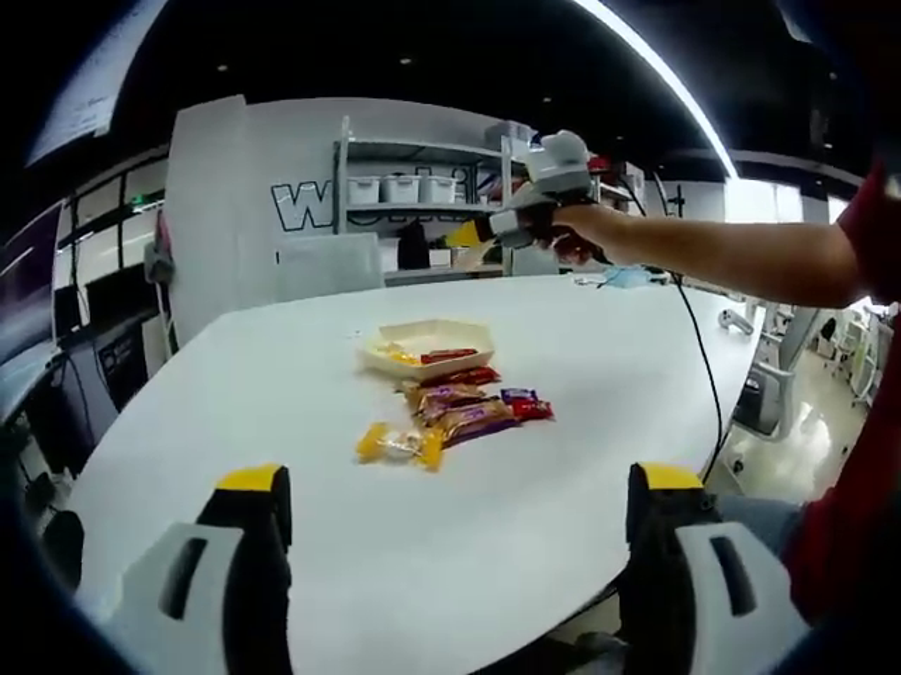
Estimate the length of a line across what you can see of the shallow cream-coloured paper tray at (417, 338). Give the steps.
Physical size ≈ 20.4 cm
Edges: (363, 358), (489, 341)
Apparent size = √((489 − 363)² + (358 − 341)²) = 127 px
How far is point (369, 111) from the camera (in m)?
2.21
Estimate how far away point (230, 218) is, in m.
1.85
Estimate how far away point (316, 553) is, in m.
0.14
